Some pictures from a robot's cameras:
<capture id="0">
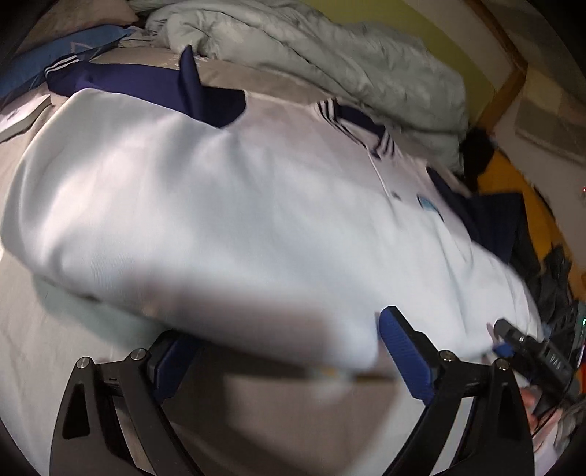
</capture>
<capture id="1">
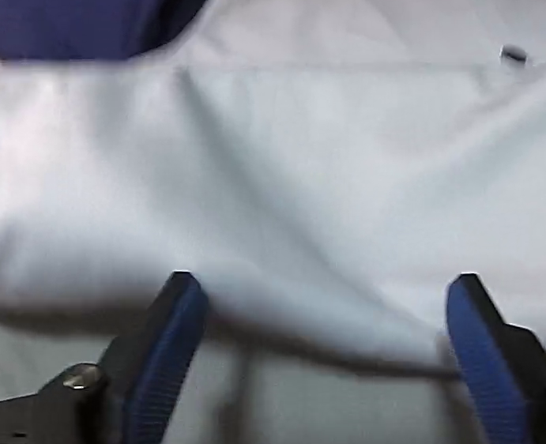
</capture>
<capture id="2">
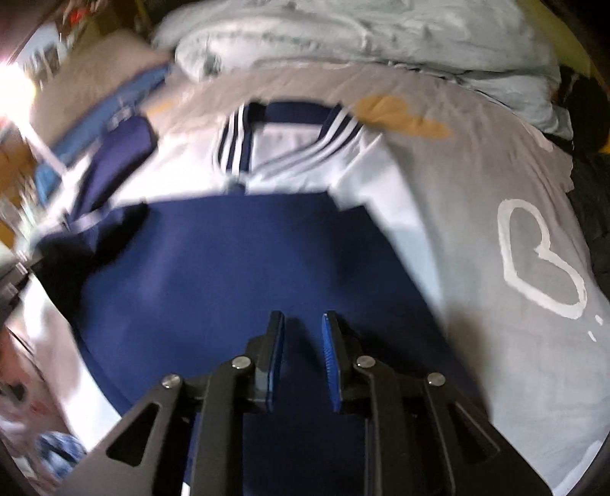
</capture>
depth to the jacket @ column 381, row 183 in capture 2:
184 mm.
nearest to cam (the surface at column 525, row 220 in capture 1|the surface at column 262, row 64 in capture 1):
The surface at column 525, row 220 in capture 1.
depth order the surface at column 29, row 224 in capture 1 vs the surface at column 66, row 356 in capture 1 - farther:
The surface at column 66, row 356 in capture 1.
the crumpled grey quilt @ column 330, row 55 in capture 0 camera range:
414 mm.
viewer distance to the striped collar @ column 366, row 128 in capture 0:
397 mm.
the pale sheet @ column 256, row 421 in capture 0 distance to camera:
80 mm.
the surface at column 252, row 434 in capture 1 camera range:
157 mm.
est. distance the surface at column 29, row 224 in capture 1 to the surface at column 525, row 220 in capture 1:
180 mm.
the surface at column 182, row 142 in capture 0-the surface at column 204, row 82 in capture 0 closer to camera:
The surface at column 182, row 142 in capture 0.
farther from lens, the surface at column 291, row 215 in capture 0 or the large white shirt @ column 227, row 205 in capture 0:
The surface at column 291, row 215 in capture 0.
